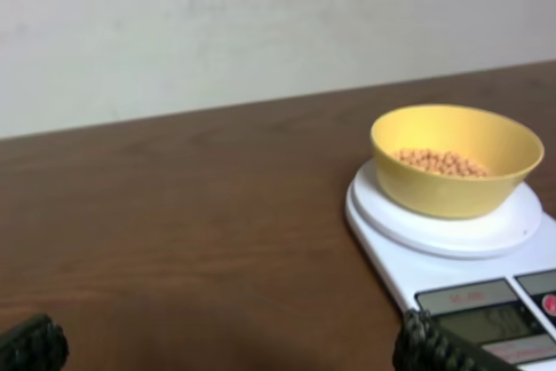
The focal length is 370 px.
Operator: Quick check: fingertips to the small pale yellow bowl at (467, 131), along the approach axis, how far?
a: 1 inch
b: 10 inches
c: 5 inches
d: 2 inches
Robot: b: 10 inches
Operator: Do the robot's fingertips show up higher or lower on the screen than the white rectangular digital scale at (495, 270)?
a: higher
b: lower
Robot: b: lower
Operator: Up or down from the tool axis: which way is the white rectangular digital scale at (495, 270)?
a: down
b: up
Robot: a: down
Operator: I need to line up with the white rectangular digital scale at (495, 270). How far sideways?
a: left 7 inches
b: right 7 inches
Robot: b: right 7 inches
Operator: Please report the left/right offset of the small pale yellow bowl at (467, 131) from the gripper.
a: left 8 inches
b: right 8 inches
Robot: b: right 8 inches
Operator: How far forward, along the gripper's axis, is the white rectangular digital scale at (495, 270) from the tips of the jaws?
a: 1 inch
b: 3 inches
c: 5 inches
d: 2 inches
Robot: c: 5 inches
